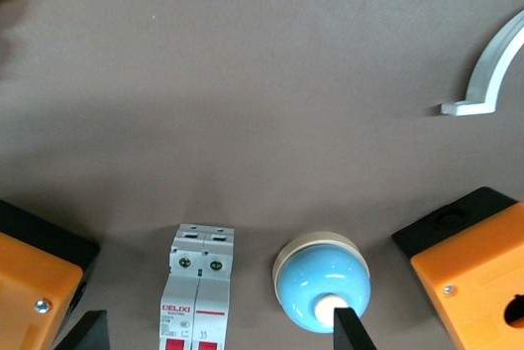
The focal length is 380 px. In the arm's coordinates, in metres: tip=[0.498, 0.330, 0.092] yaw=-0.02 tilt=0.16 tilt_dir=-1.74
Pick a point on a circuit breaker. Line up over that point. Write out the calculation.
Circuit breaker: at (196, 297)
Going straight down, the gripper lands at: (228, 253)
Error right in the picture ≈ -0.016 m
Error up in the picture ≈ -0.015 m
Picture right, in the arm's axes = (cos(yaw), sin(yaw)) = (cos(-0.02), sin(-0.02)) = (1.000, -0.020)
Picture up, in the arm's axes = (-sin(yaw), cos(yaw)) = (0.020, 1.000)
Move = error right · picture right + error up · picture up = -0.016 · (1.000, -0.020) + (-0.015) · (0.020, 1.000) = (-0.016, -0.015) m
Target = tip + move = (0.498, 0.330) + (-0.016, -0.015) = (0.482, 0.315) m
Distance to move = √((-0.016)² + (-0.015)²) = 0.022 m
Lined up before moving (within 0.02 m)? 0.022 ≥ 0.02, so no
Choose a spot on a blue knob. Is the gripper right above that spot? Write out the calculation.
Blue knob: at (322, 284)
Going straight down, the gripper lands at: (228, 253)
Error right in the picture ≈ 0.055 m
Error up in the picture ≈ -0.022 m
Picture right, in the arm's axes = (cos(yaw), sin(yaw)) = (cos(-0.02), sin(-0.02)) = (1.000, -0.020)
Picture up, in the arm's axes = (-sin(yaw), cos(yaw)) = (0.020, 1.000)
Move = error right · picture right + error up · picture up = 0.055 · (1.000, -0.020) + (-0.022) · (0.020, 1.000) = (0.055, -0.023) m
Target = tip + move = (0.498, 0.330) + (0.055, -0.023) = (0.553, 0.307) m
Distance to move = √(0.055² + (-0.023)²) = 0.060 m
Lined up (within 0.02 m)? 0.060 ≥ 0.02, so no
